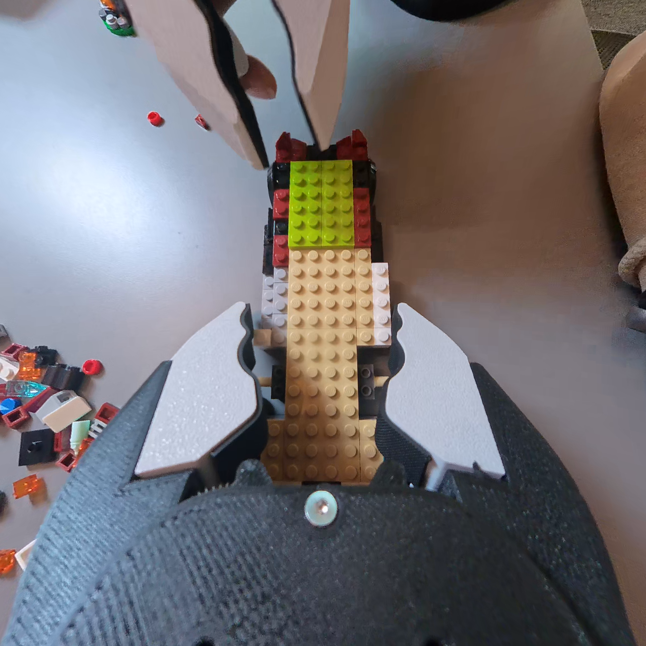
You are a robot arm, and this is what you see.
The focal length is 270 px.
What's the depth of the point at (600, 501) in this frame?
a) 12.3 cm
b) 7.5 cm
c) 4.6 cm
a)
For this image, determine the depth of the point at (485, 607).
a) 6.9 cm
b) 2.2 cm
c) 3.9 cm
c)
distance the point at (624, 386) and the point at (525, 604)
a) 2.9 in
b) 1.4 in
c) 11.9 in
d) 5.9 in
d)
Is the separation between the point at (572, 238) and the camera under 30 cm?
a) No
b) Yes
b)
